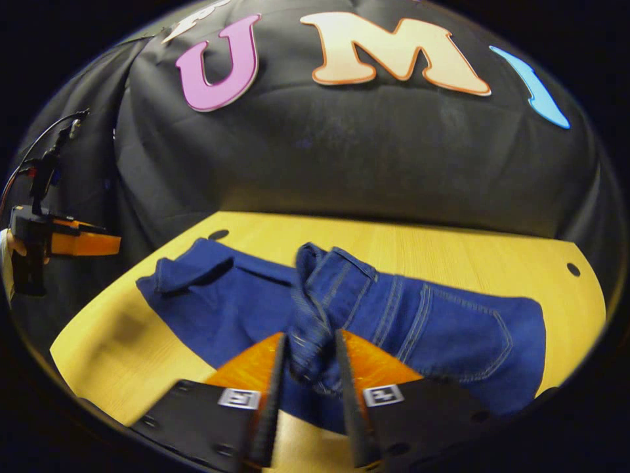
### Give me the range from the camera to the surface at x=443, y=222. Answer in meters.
About 0.415 meters.

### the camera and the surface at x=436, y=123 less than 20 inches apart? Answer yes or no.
Yes.

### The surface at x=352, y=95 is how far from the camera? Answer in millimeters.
About 317 millimeters.

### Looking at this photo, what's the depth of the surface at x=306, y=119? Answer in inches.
About 15.2 inches.

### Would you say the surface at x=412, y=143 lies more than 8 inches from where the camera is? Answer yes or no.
Yes.

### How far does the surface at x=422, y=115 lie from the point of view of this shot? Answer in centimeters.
About 29.4 centimeters.

